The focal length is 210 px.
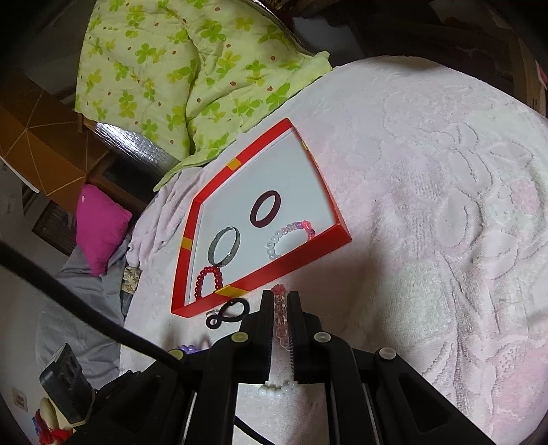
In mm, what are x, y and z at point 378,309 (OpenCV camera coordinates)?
(75, 51, 138)

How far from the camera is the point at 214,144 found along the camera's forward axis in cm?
65.1

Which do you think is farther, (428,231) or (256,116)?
(256,116)

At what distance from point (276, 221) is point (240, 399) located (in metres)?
0.207

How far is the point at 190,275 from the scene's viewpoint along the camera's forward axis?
1.090 feet

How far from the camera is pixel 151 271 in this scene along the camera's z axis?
0.574m

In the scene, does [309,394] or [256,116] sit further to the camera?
[256,116]

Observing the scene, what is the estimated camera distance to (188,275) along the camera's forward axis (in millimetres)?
333

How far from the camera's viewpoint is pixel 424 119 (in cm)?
17.6

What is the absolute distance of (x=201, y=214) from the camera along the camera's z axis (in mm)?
427

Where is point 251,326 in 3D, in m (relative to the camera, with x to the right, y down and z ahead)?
(-0.012, 0.039, 0.091)

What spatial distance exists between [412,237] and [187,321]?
0.323 metres

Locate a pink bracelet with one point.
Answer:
(280, 313)

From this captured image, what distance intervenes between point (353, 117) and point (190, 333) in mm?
407

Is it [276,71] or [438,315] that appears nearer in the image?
[438,315]

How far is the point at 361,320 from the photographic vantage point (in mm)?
143

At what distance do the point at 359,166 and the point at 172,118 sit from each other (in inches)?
32.04

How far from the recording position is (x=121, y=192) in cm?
82.4
